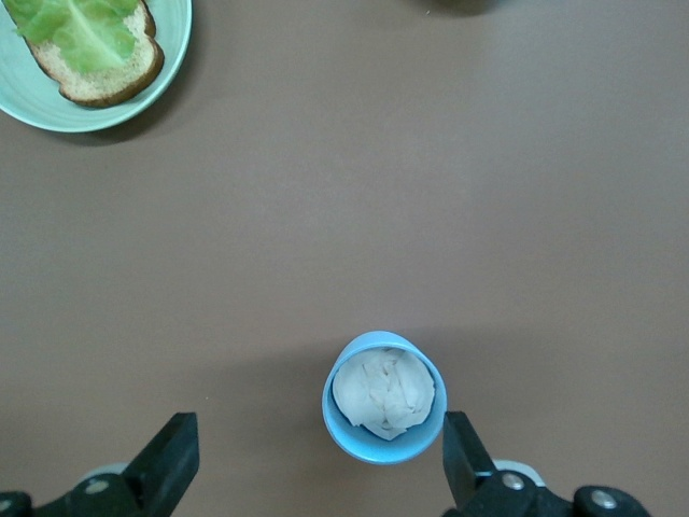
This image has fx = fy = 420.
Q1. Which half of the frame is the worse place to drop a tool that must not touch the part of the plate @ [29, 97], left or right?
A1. Left

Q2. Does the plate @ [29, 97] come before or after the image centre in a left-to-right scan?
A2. Before

